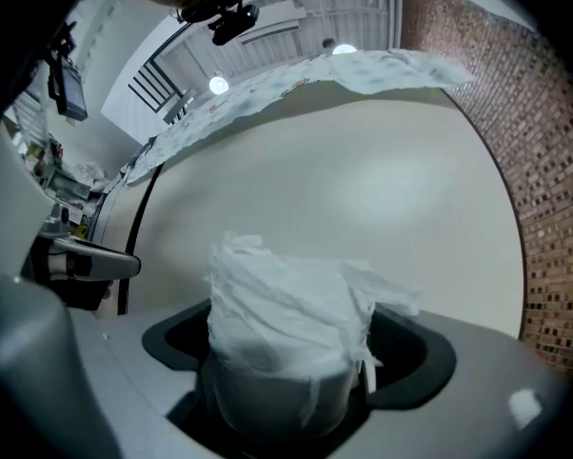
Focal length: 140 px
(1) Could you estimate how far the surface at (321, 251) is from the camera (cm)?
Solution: 14 cm.
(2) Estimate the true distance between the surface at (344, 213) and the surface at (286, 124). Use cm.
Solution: 20 cm.
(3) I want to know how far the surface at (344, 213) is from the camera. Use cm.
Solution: 14 cm.
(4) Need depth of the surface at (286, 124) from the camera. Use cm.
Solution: 22 cm.
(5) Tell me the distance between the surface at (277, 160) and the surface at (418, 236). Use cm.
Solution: 20 cm.
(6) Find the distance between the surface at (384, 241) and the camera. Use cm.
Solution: 12 cm.
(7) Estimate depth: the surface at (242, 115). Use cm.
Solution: 25 cm.
